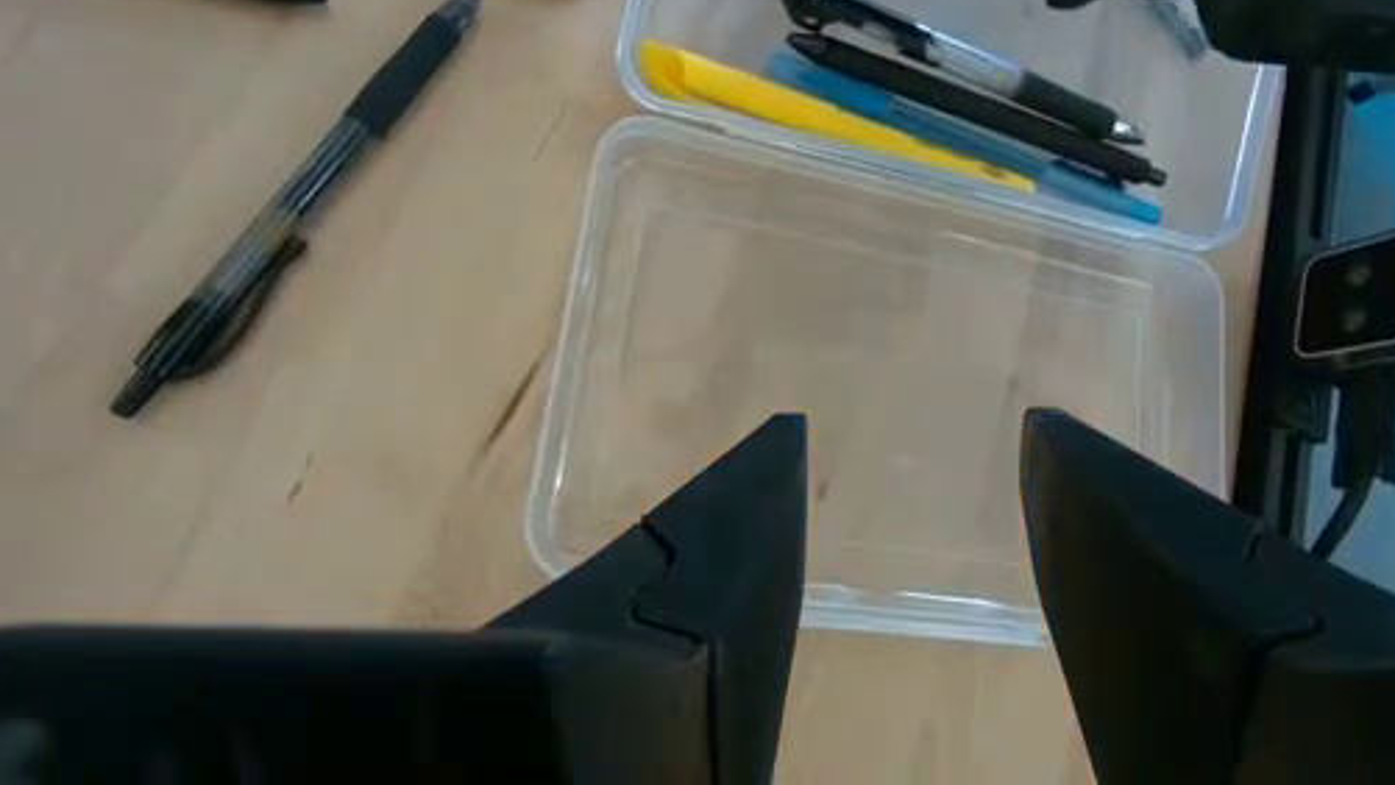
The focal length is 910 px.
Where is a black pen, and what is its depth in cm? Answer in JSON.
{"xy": [204, 327], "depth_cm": 21.5}
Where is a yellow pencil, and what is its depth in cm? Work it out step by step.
Pixel: (694, 79)
Edge pixels: (642, 63), (1028, 191)
Size in pixels = sqrt((1028 - 642)**2 + (191 - 63)**2) = 407 px
True size ~ 13.9 cm
Depth = focal length * true size / size in pixels = 910 * 13.9 / 407 = 31.1 cm
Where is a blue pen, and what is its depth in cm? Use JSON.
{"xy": [1059, 182], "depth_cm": 32.1}
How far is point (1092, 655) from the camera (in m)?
0.08
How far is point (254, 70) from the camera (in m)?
0.24
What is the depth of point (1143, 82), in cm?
36.2
